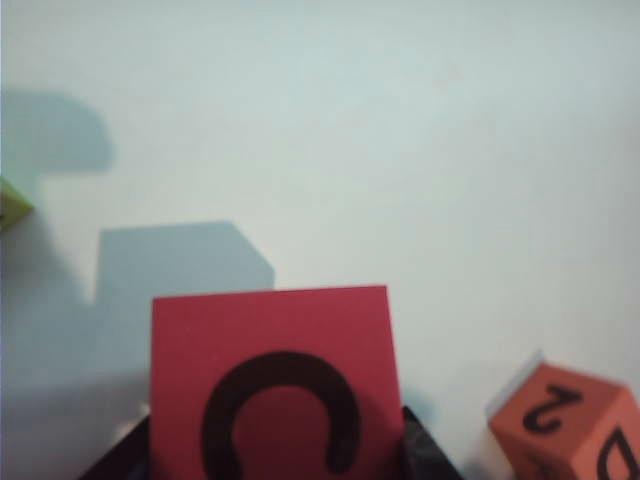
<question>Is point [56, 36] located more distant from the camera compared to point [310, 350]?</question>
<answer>Yes</answer>
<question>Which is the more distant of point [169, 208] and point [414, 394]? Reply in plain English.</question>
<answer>Of point [169, 208] and point [414, 394], the more remote from the camera is point [414, 394].</answer>
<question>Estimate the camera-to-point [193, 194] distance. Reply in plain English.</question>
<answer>Point [193, 194] appears at a camera distance of 18.5 cm.</answer>
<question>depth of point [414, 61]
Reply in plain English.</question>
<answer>Seen from the camera, point [414, 61] lies at a depth of 23.0 cm.</answer>
